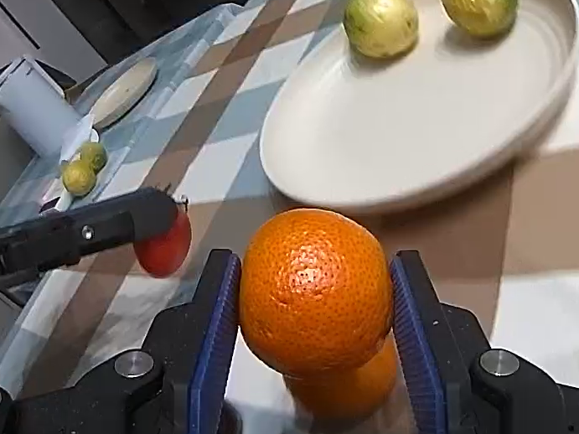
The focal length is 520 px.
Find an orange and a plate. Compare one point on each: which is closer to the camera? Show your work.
Orange: at (314, 297), depth ≈ 10.6 cm
Plate: at (128, 89), depth ≈ 98.8 cm
Compare the depths: 10.6 < 98.8
Closer to the camera: orange
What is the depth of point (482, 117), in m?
0.252
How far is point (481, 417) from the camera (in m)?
0.067
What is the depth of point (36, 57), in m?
3.172
